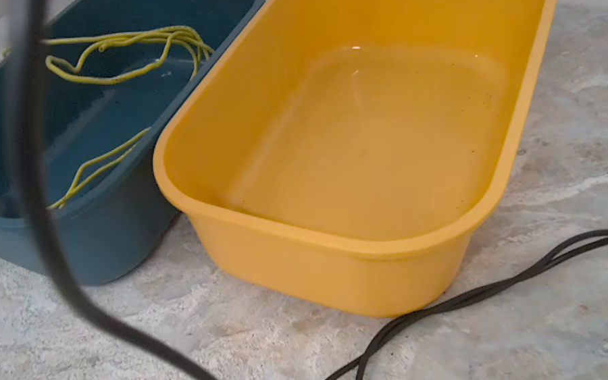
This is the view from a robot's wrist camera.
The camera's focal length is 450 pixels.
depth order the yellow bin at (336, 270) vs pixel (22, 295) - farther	Pixel (22, 295).
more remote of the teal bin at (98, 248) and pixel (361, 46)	Pixel (361, 46).
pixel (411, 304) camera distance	0.208 m.
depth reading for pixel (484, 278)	0.237 m.
